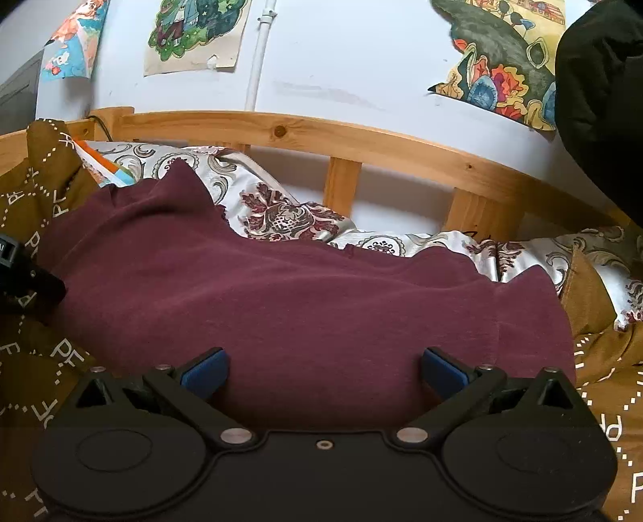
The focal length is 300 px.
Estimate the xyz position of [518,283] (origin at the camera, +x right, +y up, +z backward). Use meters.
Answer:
(0.148, -0.006, -0.195)

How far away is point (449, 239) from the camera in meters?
0.386

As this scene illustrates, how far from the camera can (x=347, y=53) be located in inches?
15.80

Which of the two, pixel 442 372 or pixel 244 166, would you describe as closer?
pixel 442 372

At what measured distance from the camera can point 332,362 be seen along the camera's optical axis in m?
0.125

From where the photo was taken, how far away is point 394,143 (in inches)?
15.35

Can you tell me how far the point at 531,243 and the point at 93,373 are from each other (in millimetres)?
440

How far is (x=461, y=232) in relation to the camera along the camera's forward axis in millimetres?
418

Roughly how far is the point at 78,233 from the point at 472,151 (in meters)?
0.556

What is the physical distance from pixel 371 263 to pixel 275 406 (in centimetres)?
23.5

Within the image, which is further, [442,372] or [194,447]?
[442,372]

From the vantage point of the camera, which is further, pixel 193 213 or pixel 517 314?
pixel 193 213

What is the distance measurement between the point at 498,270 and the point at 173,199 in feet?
1.244

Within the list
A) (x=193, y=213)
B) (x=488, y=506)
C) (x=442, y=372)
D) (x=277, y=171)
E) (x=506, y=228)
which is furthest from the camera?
(x=277, y=171)

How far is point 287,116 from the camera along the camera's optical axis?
1.344ft

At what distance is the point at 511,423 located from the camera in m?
0.053

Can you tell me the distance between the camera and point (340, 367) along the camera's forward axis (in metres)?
0.123

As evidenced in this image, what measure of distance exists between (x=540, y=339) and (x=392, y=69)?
1.483 feet

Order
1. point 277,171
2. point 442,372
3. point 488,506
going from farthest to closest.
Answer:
1. point 277,171
2. point 442,372
3. point 488,506

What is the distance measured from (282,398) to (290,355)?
0.065ft

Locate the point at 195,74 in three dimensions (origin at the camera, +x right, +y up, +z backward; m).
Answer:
(-0.262, 0.408, -0.460)

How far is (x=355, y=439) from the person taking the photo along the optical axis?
0.056 meters

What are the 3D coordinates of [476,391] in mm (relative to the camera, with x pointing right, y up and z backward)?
(42, -32, -72)
